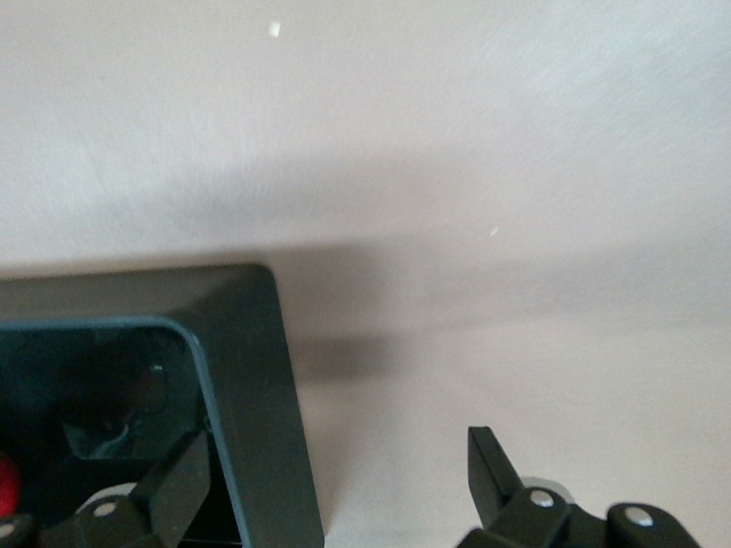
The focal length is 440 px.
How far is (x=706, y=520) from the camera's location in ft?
0.855

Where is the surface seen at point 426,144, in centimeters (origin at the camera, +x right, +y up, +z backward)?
(2.9, 6.5, -22.0)

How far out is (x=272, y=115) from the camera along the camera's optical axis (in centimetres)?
22.8

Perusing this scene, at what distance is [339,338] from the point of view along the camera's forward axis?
0.861ft

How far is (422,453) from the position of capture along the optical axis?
0.917ft

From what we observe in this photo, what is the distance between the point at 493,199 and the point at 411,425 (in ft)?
0.478

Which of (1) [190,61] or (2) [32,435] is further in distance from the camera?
(2) [32,435]

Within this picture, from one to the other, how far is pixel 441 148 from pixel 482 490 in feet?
0.509

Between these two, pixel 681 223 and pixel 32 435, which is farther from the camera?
pixel 32 435

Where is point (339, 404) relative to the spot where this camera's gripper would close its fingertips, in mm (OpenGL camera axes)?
(-7, -21, -114)

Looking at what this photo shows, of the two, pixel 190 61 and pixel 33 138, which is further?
pixel 33 138

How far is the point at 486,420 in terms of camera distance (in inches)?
10.40

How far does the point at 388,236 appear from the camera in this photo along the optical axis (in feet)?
0.781

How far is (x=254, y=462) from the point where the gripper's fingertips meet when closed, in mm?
54

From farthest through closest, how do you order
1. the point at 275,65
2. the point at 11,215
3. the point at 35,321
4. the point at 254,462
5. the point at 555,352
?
the point at 11,215, the point at 555,352, the point at 275,65, the point at 254,462, the point at 35,321

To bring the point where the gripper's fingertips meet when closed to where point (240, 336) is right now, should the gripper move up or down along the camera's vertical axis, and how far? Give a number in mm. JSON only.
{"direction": "up", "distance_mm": 33}

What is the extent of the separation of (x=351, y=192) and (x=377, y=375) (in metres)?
0.110

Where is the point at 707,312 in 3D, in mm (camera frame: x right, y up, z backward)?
(173, -19, -223)

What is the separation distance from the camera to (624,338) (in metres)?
0.234

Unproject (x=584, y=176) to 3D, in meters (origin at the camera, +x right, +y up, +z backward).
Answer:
(0.104, 0.048, -0.212)

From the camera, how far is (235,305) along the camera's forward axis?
19.8 cm

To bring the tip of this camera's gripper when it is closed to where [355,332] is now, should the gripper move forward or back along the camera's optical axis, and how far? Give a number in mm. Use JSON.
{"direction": "forward", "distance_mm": 96}

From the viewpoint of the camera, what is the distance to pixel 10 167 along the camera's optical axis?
263 millimetres

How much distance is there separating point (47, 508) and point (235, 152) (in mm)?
242

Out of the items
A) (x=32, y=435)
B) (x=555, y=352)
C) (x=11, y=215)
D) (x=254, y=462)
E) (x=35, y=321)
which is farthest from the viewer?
(x=32, y=435)

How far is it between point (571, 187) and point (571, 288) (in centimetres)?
5.2

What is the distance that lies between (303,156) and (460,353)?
13.9 cm
